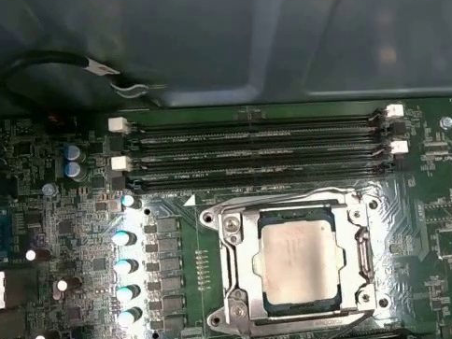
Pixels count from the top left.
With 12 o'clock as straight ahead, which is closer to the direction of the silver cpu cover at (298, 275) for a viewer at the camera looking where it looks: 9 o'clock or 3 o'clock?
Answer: 3 o'clock
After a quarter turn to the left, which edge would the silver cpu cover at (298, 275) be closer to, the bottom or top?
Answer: top
